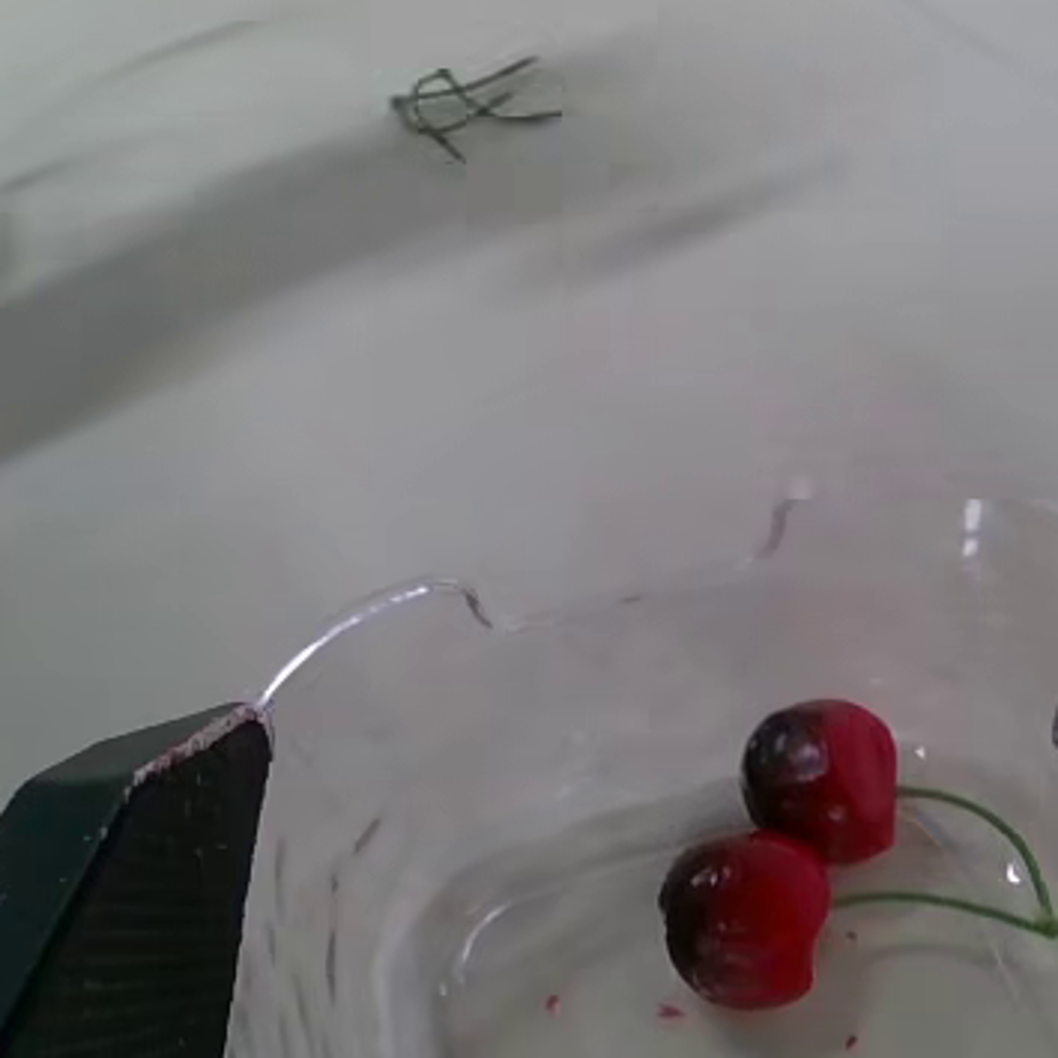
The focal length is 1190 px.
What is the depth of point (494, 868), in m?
0.238
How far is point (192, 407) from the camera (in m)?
0.326
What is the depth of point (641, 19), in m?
0.411
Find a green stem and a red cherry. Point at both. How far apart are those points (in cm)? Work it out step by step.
Green stem: at (1044, 925), depth: about 21.6 cm
Red cherry: at (817, 763), depth: about 21.9 cm
Difference across the image: about 5.1 cm
Depth difference = 21.9 - 21.6 = 0.3 cm
Distance = sqrt(difference across the image^2 + depth difference^2) = sqrt(5.1^2 + 0.3^2) = 5.1 cm
